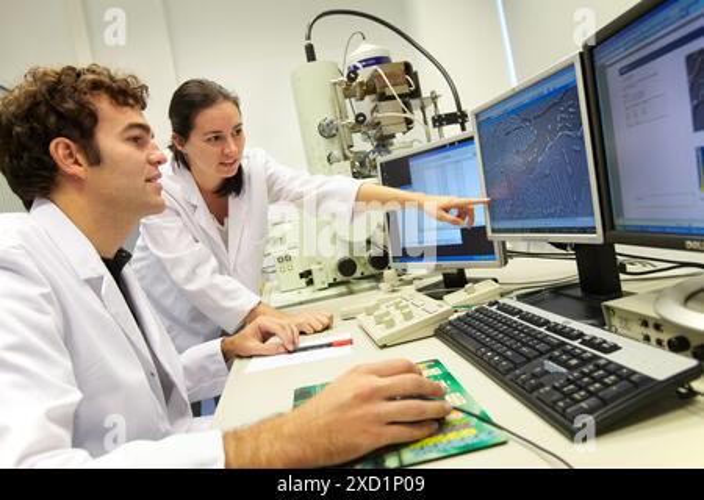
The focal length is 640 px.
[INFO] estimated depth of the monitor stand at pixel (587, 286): 110.8 centimetres
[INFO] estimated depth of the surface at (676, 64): 79.9 centimetres
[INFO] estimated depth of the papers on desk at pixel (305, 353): 114.9 centimetres
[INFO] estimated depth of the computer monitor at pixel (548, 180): 110.5 centimetres
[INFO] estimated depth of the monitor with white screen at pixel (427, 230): 150.7 centimetres
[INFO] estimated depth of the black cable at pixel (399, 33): 217.4 centimetres
